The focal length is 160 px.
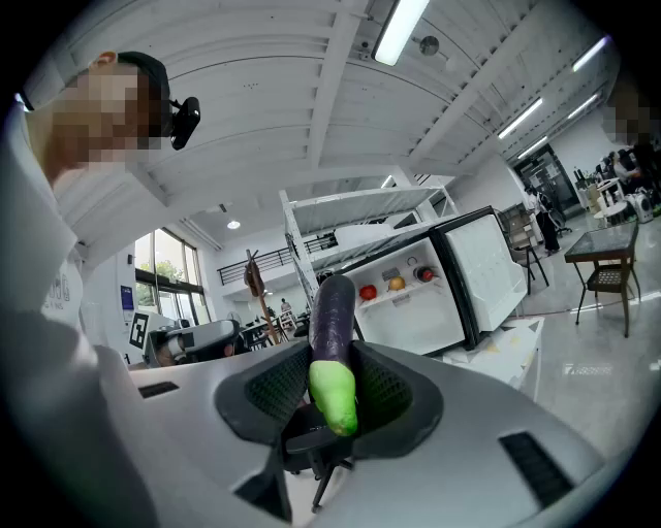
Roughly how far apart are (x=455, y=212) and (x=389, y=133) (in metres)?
1.43

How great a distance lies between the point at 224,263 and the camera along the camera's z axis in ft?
19.04

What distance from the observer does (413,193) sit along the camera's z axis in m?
1.56

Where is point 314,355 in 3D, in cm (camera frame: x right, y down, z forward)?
(-1.2, 6.4, 9.9)

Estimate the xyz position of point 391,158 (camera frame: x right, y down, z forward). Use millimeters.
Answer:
(1028, -1799, 2264)

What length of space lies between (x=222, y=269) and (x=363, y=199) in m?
6.61

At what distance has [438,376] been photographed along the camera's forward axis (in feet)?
0.17

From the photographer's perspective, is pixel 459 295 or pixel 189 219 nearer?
pixel 459 295

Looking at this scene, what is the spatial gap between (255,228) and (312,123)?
522.4 centimetres

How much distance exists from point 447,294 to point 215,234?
677.6 centimetres

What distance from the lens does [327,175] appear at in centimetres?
193.2

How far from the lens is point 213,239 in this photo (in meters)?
5.19

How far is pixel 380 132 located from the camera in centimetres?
171.8

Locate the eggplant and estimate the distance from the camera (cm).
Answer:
[336,316], 11.3 cm

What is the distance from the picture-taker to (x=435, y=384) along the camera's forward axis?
4.9cm

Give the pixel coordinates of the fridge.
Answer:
[439,291]

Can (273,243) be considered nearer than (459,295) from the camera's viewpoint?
No

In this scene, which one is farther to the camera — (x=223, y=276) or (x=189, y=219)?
(x=223, y=276)

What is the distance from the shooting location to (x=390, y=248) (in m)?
0.56
